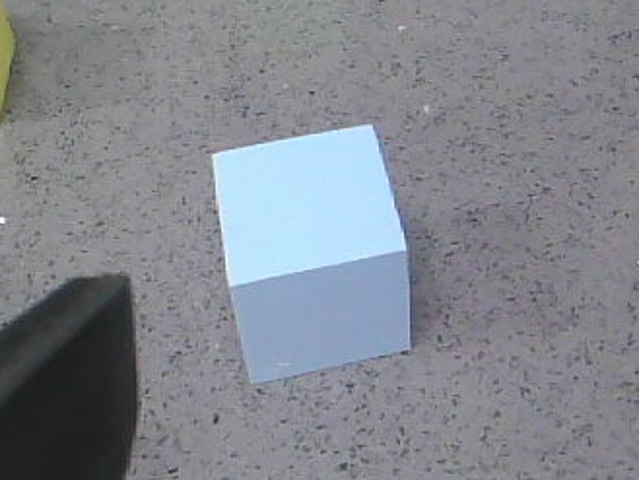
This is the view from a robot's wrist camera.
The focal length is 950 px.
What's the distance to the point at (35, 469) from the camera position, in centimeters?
9.1cm
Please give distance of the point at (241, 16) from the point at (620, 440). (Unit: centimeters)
28.6cm
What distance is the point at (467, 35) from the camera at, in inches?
18.6in
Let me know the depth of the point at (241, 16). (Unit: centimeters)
49.6cm
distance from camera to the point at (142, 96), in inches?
18.3in
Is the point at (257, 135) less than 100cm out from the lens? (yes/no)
Yes
